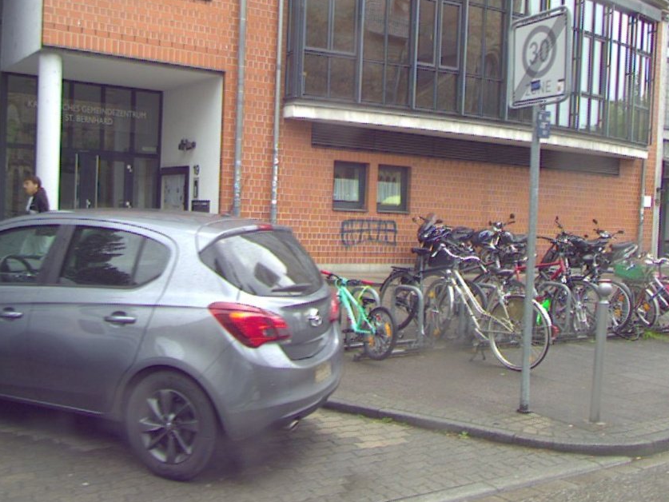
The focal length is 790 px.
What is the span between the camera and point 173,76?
16.0 metres

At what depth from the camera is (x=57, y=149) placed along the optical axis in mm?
15924

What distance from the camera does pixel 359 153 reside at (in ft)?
57.4

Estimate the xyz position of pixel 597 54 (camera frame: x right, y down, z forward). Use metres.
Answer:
(1.86, -1.36, 5.93)

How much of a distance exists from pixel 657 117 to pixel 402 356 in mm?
19352

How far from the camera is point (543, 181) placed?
2142cm

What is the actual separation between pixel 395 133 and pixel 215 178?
15.7 ft

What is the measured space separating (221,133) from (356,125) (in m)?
3.43

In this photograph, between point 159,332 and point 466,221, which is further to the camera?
point 466,221

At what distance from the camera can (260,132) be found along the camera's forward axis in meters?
15.8

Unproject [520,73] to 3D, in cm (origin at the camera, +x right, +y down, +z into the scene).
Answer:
(141, -132, 628)

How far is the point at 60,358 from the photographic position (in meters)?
4.73

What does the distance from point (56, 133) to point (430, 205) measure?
9.00 metres

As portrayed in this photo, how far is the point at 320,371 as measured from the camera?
16.8ft

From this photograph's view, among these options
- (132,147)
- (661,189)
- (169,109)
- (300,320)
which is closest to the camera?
(300,320)

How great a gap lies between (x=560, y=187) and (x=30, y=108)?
13.8m

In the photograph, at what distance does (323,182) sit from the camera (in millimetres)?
16928

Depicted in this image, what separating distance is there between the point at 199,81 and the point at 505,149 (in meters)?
8.43

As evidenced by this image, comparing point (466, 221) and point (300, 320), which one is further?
point (466, 221)

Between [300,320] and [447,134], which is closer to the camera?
[300,320]

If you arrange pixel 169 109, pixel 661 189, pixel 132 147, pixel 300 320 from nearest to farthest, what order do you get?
pixel 300 320, pixel 169 109, pixel 132 147, pixel 661 189

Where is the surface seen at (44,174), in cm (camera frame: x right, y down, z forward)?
(-509, -128, 1323)

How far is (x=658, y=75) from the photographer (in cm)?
2442
